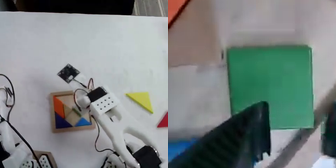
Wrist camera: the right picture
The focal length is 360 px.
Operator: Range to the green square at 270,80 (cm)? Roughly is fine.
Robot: 16cm
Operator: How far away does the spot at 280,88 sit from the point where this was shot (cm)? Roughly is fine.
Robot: 16cm
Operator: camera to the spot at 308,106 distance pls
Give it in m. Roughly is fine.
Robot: 0.16m
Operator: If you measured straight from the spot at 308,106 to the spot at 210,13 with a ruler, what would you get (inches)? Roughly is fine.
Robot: 2in
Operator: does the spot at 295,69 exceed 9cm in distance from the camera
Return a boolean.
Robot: true
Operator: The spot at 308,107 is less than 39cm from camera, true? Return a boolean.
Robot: true
